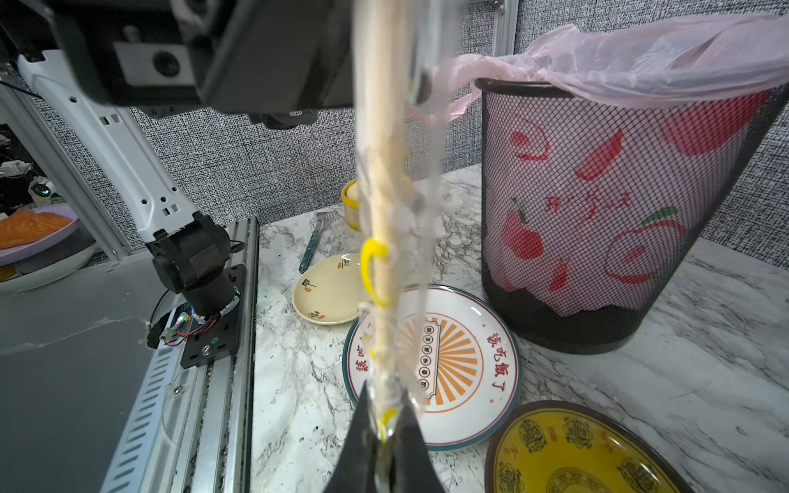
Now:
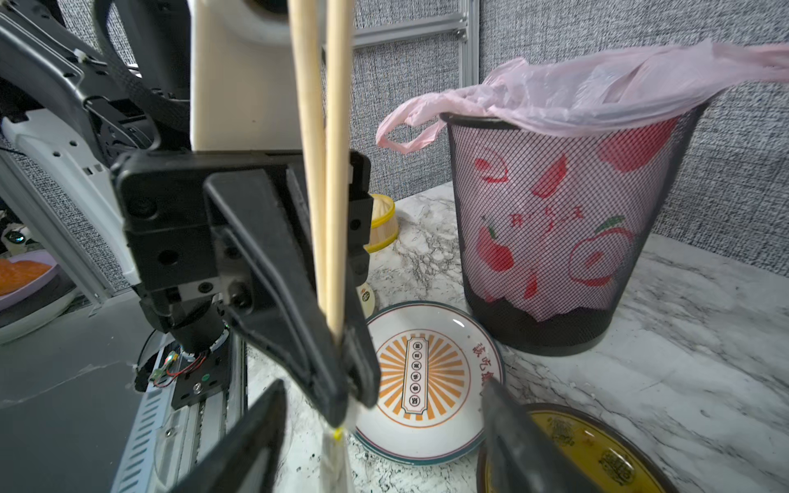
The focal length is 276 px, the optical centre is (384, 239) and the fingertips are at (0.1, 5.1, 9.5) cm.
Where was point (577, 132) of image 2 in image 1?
[643, 103]
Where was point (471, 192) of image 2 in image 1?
[503, 171]
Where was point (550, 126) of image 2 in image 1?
[610, 93]
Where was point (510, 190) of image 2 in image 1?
[549, 170]
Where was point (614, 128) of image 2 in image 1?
[689, 99]
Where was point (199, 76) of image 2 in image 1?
out of view
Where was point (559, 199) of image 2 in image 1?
[606, 182]
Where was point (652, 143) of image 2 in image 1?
[732, 122]
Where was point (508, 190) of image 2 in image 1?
[548, 169]
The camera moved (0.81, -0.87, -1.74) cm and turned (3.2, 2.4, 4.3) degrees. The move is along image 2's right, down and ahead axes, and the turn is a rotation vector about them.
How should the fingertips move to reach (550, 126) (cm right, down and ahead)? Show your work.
Same point in image 1: (610, 93)
Lens distortion: small, but non-square pixels can throw off triangulation
Depth by eye ≈ 19.9 cm
Right of the camera ≈ 12.0 cm
Down from the camera ≈ -7.6 cm
Offset = (right, down, depth) − fingertips = (12.0, -7.6, 19.9) − (0.1, 5.1, 9.5) = (11.9, -12.7, 10.4) cm
Between the fingers? no
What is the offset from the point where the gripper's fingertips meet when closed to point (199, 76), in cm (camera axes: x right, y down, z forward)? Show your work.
Same point in image 1: out of view, so can't triangulate
Depth by eye ≈ 8.9 cm
Right of the camera ≈ -6.0 cm
Down from the camera ≈ -4.9 cm
Offset = (right, down, depth) − fingertips = (-6.0, -4.9, 8.9) − (0.1, 5.1, 9.5) = (-6.1, -10.0, -0.6) cm
Between the fingers? no
